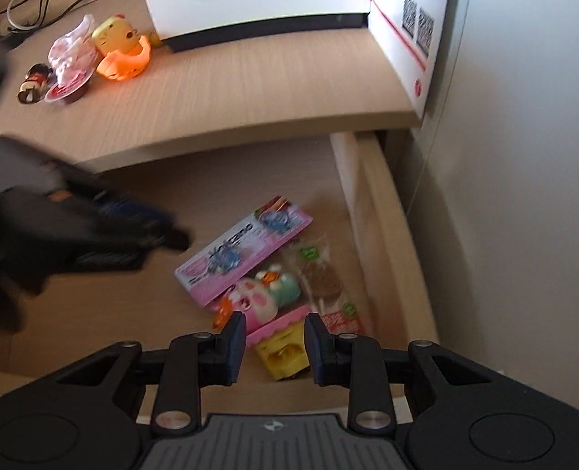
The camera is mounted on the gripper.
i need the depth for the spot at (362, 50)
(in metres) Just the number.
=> 0.257
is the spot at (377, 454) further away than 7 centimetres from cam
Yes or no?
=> No
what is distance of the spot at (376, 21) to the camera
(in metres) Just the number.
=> 0.254
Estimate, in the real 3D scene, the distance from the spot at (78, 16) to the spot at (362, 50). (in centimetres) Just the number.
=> 58.0
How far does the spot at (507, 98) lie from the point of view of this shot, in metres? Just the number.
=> 0.122
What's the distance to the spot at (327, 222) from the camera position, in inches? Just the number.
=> 12.4
